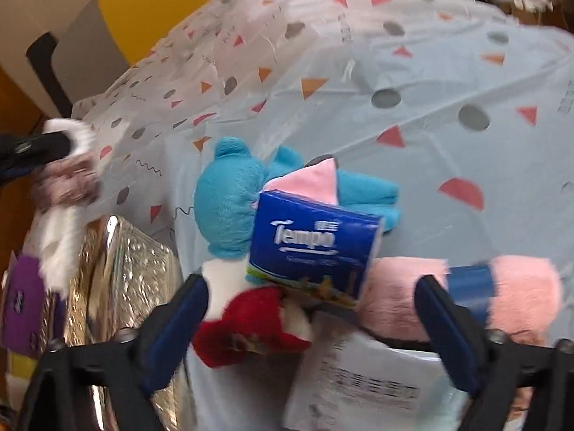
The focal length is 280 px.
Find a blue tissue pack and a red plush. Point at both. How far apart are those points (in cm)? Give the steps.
Blue tissue pack: at (318, 249), depth ≈ 15.1 cm
Red plush: at (252, 325), depth ≈ 14.8 cm
Difference in the image plane ≈ 6.0 cm
Depth difference = 15.1 − 14.8 = 0.3 cm
Distance = √(difference in the image plane² + depth difference²) = √(6.0² + 0.3²) = 6.0 cm
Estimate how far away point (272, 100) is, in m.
0.294
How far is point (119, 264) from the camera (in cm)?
16.8
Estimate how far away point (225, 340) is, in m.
0.159
